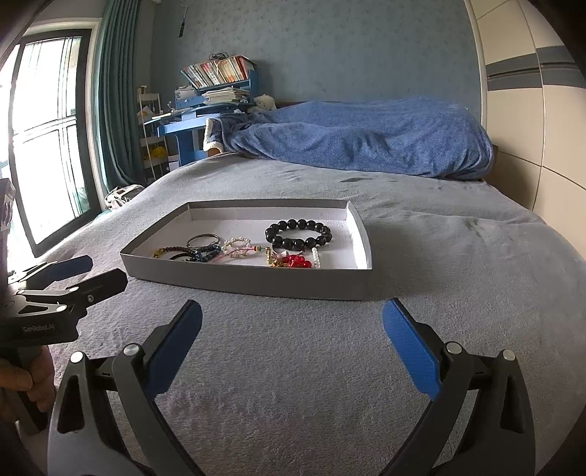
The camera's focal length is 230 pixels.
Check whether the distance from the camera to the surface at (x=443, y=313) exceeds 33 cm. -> nope
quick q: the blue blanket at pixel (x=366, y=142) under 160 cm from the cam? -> yep
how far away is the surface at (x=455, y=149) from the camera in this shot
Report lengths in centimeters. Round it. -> 67 cm.
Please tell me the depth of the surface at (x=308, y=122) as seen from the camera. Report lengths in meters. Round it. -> Close to 1.08 m.
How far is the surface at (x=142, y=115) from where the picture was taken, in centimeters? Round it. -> Looks like 158 cm.
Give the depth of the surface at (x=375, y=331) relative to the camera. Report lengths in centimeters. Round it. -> Roughly 17 cm.
